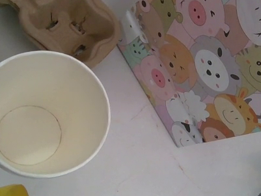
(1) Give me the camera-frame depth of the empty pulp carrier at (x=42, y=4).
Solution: 0.30 meters
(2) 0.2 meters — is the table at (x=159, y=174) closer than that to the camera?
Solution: nope
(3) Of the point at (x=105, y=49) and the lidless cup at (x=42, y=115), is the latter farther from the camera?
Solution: nope
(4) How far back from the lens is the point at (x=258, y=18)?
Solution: 0.20 meters
